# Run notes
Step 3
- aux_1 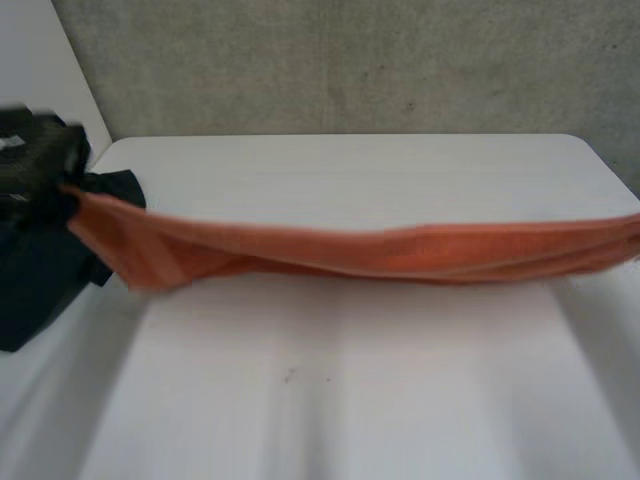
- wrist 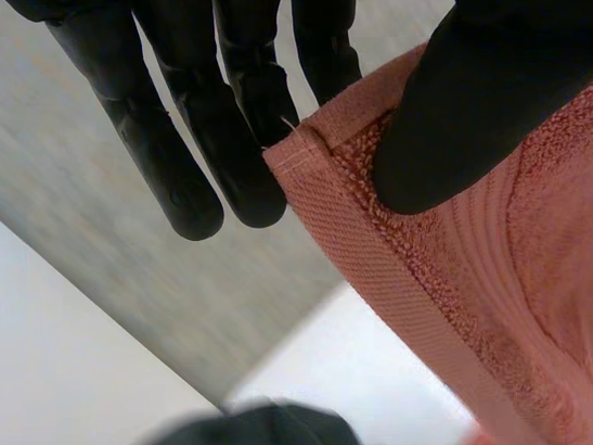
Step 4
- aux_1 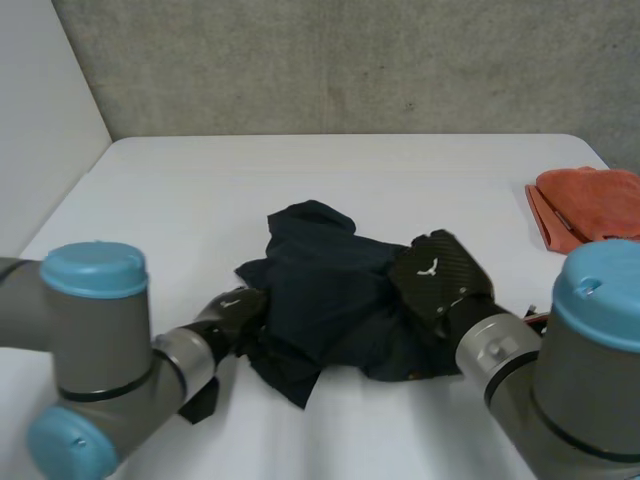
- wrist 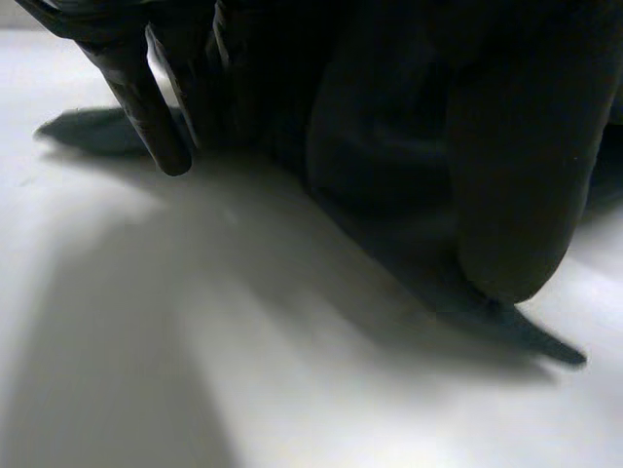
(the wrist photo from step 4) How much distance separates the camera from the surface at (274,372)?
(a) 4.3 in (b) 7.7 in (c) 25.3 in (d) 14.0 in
b
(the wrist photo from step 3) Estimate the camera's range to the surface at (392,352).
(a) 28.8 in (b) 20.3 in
b
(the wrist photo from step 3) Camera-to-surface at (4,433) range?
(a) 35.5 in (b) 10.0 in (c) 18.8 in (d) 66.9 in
c
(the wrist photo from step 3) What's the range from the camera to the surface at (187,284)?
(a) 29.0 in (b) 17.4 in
a
